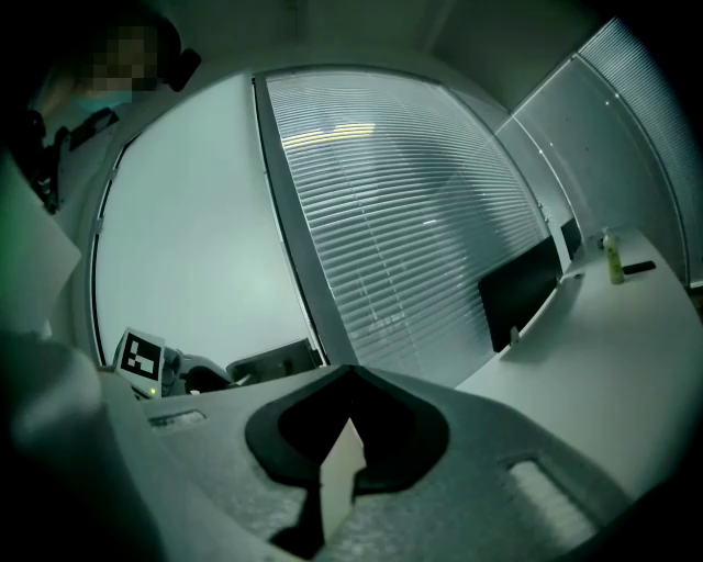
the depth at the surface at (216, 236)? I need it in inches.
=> 13.1
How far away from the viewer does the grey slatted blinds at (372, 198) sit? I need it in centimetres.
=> 41.2
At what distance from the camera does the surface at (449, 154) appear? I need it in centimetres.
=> 50.8
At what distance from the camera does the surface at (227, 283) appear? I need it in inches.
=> 12.8
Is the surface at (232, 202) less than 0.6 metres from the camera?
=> yes
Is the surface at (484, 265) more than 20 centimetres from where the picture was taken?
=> yes
